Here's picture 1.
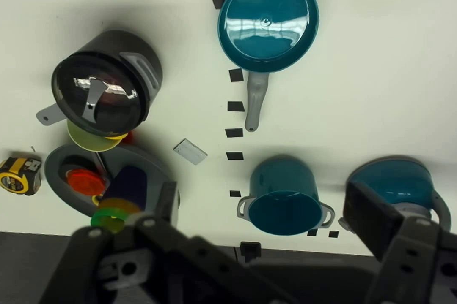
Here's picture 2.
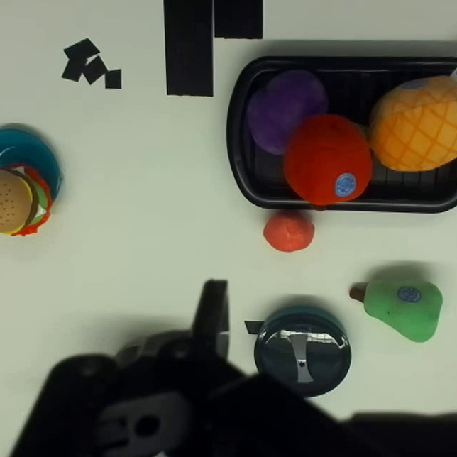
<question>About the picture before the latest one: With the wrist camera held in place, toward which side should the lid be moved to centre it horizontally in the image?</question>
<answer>Right</answer>
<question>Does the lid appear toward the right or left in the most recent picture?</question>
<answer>Right</answer>
